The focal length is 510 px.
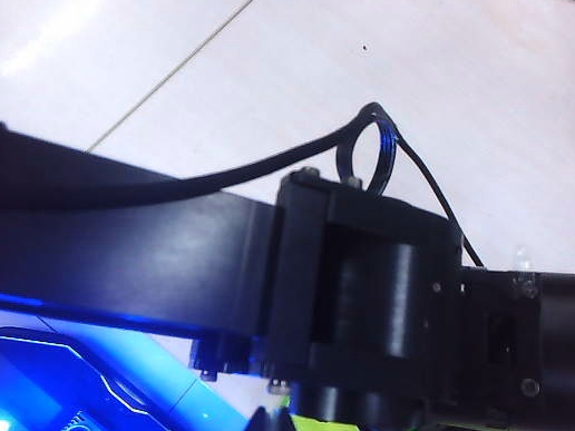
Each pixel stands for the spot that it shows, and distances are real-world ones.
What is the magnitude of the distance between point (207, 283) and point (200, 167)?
0.296m

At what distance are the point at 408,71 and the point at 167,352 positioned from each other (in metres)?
0.298

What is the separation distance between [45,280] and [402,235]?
0.248 ft

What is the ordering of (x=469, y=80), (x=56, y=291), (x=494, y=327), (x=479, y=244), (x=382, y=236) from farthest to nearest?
(x=469, y=80), (x=479, y=244), (x=494, y=327), (x=382, y=236), (x=56, y=291)

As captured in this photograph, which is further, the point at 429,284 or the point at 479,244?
the point at 479,244

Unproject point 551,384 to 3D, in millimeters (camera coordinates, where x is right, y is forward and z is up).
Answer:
(80, 150, -52)

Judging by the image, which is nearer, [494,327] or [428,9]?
[494,327]

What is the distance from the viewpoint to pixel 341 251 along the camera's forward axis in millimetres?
118

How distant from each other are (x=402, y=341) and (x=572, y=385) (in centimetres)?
7.5

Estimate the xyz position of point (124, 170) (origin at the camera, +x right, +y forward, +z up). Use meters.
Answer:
(-0.033, 0.105, 0.009)

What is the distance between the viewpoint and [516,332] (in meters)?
0.155

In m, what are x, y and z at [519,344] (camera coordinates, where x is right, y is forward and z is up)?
(0.072, 0.154, -0.040)

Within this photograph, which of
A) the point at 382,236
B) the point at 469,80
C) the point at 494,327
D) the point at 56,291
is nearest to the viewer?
the point at 56,291

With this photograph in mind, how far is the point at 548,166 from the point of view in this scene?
42.7cm

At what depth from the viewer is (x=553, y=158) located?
16.90 inches

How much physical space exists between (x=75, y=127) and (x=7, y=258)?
321 mm

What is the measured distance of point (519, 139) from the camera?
43.0 cm

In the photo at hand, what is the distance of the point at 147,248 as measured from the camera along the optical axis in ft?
0.334

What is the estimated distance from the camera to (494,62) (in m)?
0.448

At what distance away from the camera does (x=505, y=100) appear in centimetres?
43.9

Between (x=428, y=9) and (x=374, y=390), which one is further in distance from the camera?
(x=428, y=9)

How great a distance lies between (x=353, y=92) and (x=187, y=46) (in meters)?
0.140

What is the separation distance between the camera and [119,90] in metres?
0.399
